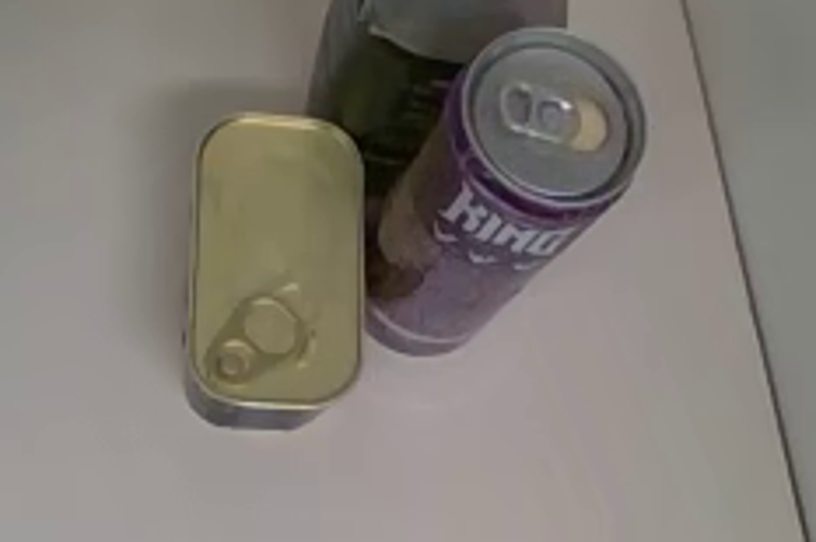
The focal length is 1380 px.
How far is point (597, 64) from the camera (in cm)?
39.3
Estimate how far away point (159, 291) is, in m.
0.483
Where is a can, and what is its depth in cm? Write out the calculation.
Position in the image: (530, 155)
Edges: (433, 137), (554, 258)
Apparent size = sqrt((554 - 433)^2 + (258 - 137)^2) = 171 px
Actual size ≈ 5.0 cm
Distance from the camera = focal length * actual size / apparent size = 1380 * 5.0 / 171 = 40.4 cm
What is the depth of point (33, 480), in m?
0.448
